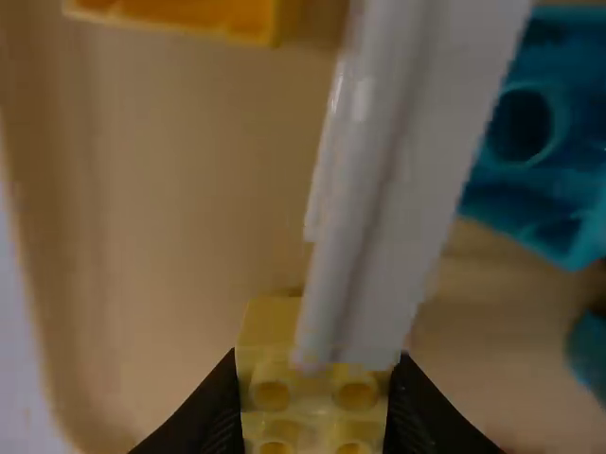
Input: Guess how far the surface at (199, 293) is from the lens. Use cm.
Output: It's about 10.5cm away.
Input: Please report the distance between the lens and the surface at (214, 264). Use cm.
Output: I'd say 10.1cm.
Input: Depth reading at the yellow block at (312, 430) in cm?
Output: It's about 7.8cm away.
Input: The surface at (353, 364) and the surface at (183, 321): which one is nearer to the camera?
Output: The surface at (353, 364) is in front.
